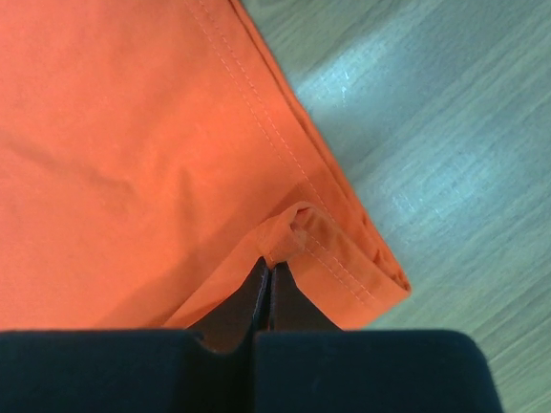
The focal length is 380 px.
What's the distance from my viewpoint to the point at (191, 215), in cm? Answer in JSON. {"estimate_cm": 20.1}
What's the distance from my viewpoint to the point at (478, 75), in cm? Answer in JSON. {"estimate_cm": 17.4}
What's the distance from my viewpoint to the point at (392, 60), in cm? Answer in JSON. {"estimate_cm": 17.6}
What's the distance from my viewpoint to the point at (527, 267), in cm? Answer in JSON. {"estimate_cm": 19.0}
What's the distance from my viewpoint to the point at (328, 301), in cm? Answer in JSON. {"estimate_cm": 19.7}
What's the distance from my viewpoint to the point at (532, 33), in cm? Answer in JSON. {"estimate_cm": 16.9}
